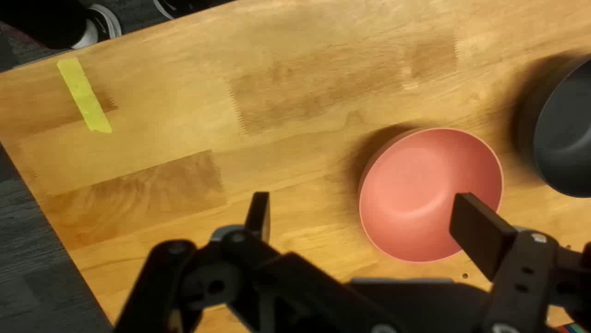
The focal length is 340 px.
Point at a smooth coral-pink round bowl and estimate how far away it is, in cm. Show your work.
Pixel: (419, 185)
Edges: (377, 247), (476, 137)
Apparent span = √((476 − 377)² + (247 − 137)²) = 148 px
Real span ≈ 17.8 cm
Distance = focal length × real span ÷ apparent span = 340 × 17.8 ÷ 148 = 40.9 cm
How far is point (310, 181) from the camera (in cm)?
44.4
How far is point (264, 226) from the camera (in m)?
0.13
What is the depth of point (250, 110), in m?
0.41
